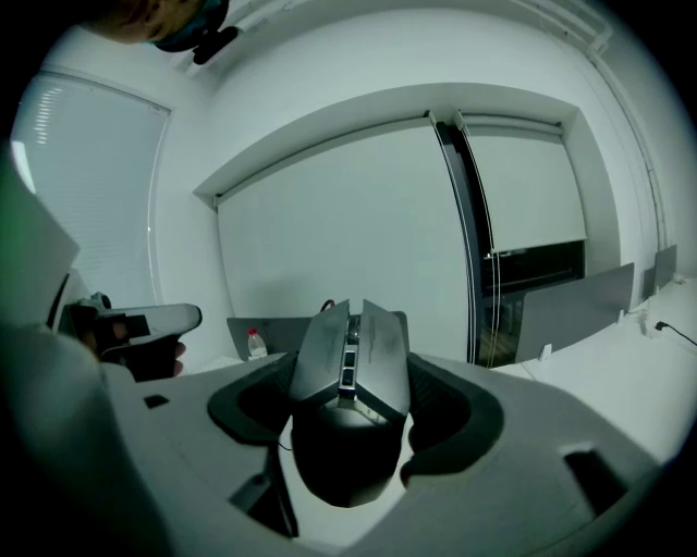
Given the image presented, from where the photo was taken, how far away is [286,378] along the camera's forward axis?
0.271ft

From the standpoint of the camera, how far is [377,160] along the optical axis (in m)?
0.575

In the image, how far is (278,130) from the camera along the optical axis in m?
0.517

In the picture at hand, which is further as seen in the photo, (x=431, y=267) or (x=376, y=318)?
(x=431, y=267)

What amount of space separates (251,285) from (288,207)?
471mm

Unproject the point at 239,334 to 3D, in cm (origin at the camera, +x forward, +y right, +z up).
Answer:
(65.6, -52.1, -28.4)

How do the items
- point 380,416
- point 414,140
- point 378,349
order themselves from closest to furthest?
1. point 380,416
2. point 378,349
3. point 414,140

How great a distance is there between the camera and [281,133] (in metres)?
0.537

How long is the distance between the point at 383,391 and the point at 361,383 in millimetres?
12

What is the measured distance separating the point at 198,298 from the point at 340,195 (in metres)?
0.932

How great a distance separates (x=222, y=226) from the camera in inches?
33.25

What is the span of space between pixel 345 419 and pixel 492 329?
2.594ft

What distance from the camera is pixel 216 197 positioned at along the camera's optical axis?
2.742ft

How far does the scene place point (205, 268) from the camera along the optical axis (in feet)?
2.555

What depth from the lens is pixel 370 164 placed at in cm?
58.4

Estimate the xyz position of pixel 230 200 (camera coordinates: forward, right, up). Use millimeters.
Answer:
(807, -720, 442)

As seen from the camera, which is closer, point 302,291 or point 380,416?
point 380,416

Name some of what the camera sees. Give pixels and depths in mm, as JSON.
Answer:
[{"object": "computer mouse", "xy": [352, 364], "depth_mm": 94}]
